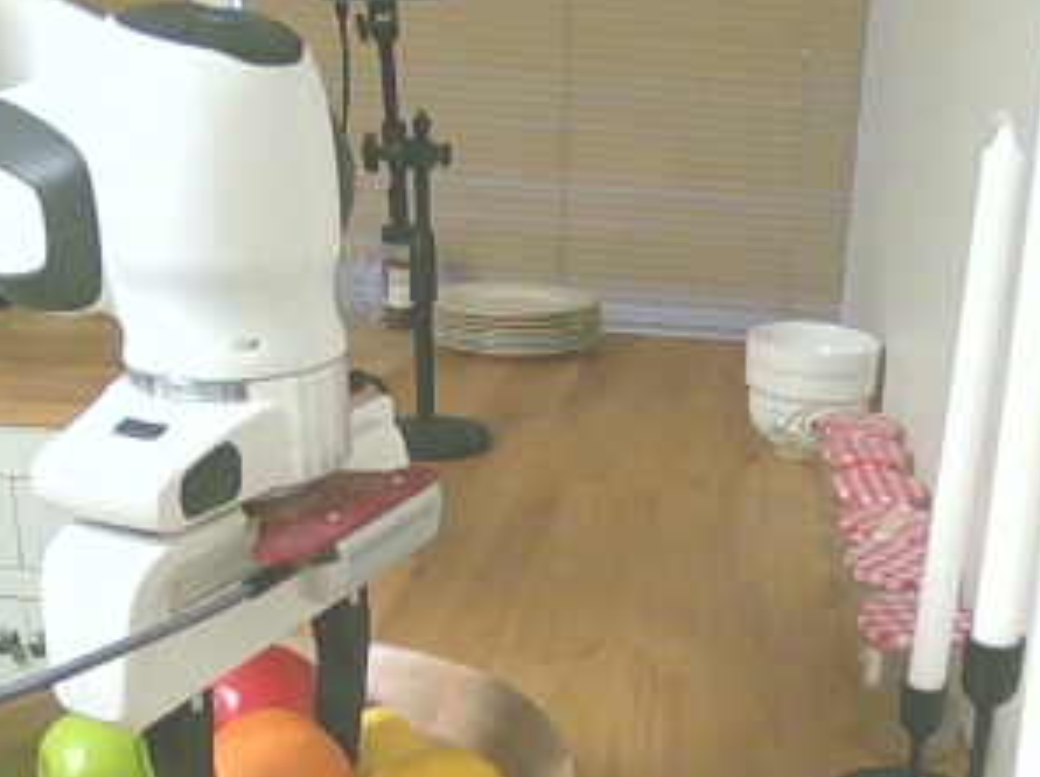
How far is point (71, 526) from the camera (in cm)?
50.4
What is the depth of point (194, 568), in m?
0.532
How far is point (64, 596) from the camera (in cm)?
50.0
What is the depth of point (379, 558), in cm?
64.0
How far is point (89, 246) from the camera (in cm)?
51.8
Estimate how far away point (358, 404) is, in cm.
62.9
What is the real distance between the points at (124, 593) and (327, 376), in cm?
11.3
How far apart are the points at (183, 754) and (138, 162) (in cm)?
23.4
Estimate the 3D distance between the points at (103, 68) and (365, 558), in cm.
23.7
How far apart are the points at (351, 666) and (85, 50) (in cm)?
29.0
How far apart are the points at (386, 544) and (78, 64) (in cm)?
24.3
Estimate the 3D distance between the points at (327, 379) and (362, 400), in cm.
9.2
